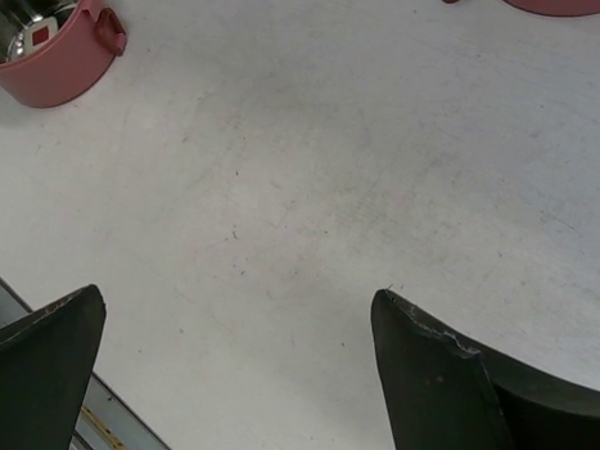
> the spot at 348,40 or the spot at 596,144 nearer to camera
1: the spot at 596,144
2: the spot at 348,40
1
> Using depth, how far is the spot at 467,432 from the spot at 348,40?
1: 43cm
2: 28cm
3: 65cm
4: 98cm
1
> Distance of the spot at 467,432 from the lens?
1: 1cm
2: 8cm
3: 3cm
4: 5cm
2
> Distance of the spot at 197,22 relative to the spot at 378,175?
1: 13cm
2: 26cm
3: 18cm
2
